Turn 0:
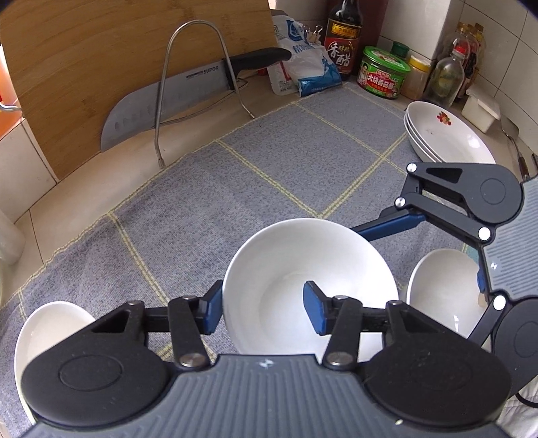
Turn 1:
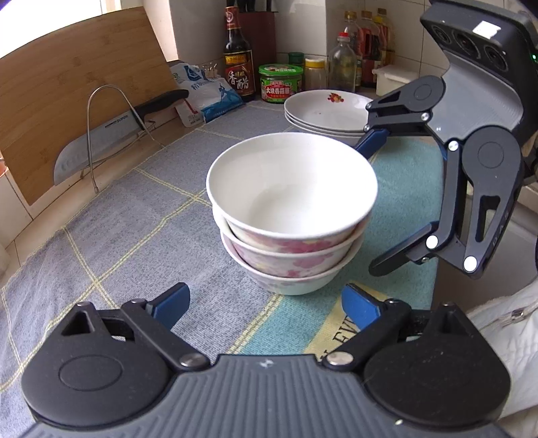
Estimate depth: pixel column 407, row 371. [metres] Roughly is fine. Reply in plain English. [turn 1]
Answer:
By my estimate, pixel column 407, row 371 is 0.05m from the camera.
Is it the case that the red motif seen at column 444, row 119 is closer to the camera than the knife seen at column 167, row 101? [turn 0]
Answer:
No
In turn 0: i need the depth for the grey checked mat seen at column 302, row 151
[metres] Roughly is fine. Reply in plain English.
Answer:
The z-distance from the camera to the grey checked mat seen at column 302, row 151 is 0.29m.
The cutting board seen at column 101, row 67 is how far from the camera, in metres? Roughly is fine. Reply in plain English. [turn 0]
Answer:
In camera coordinates, the cutting board seen at column 101, row 67 has a depth of 0.16m.
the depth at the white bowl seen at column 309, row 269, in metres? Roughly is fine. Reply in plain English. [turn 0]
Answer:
The depth at the white bowl seen at column 309, row 269 is 0.17m.
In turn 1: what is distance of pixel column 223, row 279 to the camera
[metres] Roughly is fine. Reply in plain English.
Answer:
The camera sees pixel column 223, row 279 at a depth of 0.21m.
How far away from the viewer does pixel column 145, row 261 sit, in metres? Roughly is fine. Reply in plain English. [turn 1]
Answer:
From the lens, pixel column 145, row 261 is about 0.23m away.
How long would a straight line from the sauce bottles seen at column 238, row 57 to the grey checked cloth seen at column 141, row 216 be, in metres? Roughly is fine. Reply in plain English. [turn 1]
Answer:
The 3D distance between the sauce bottles seen at column 238, row 57 and the grey checked cloth seen at column 141, row 216 comes to 0.41m.
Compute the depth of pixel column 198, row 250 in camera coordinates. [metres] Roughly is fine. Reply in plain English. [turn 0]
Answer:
Relative to the camera, pixel column 198, row 250 sits at a depth of 0.21m.
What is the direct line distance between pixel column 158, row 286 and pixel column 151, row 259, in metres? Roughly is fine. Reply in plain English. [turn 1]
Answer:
From pixel column 158, row 286 to pixel column 151, row 259 it is 0.04m.
